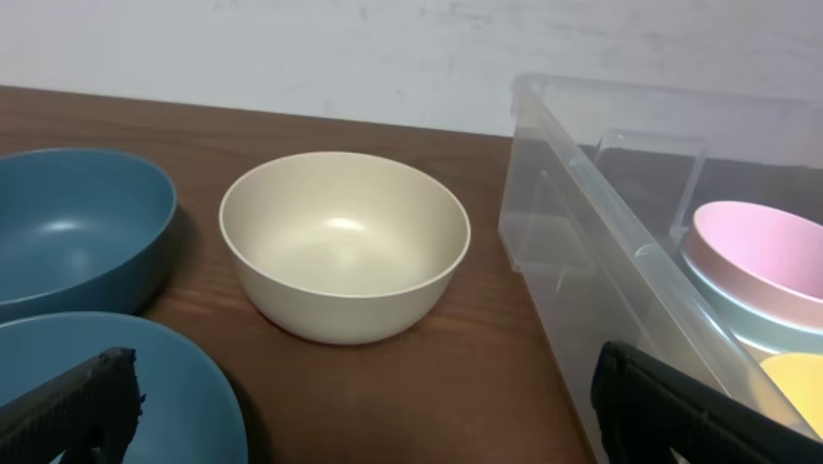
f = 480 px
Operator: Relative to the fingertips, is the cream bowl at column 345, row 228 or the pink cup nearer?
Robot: Nearer: the pink cup
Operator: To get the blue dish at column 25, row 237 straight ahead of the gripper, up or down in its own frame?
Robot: For pointing at the blue dish at column 25, row 237, the required vertical shift in the gripper's frame is down.
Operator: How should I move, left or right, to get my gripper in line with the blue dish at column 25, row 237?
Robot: For the blue dish at column 25, row 237, it's left.
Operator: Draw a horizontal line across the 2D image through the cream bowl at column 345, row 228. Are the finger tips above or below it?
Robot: In the 2D image, the finger tips are below the cream bowl at column 345, row 228.
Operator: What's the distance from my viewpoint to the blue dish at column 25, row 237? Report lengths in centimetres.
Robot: Around 35.7 cm.
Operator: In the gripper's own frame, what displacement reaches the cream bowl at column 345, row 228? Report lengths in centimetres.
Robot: The gripper should go 1.0 cm left, 12.5 cm down and 27.8 cm forward.
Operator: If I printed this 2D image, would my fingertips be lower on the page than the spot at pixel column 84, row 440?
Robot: No.
